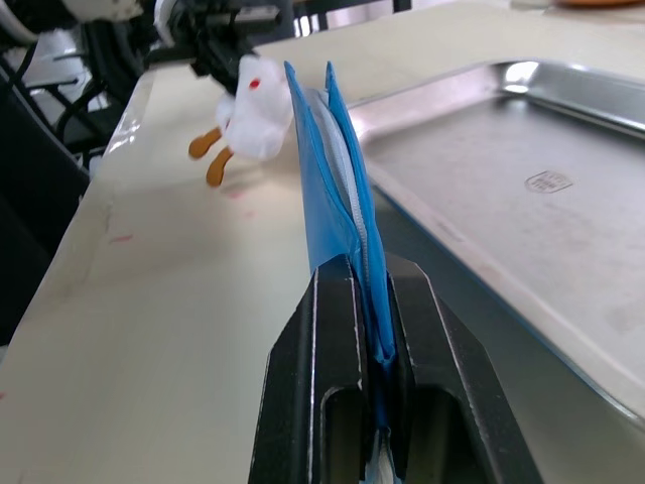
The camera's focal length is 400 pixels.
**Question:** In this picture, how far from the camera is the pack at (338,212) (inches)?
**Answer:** Depth: 3.7 in.

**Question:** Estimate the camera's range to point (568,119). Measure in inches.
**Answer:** The depth is 11.2 in.

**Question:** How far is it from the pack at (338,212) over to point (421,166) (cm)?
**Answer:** Around 18.2 cm.

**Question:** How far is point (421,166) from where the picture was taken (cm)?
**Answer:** I'd estimate 26.0 cm.

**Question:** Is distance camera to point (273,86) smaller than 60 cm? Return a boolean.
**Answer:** true

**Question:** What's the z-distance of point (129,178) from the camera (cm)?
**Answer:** Close to 33.3 cm.

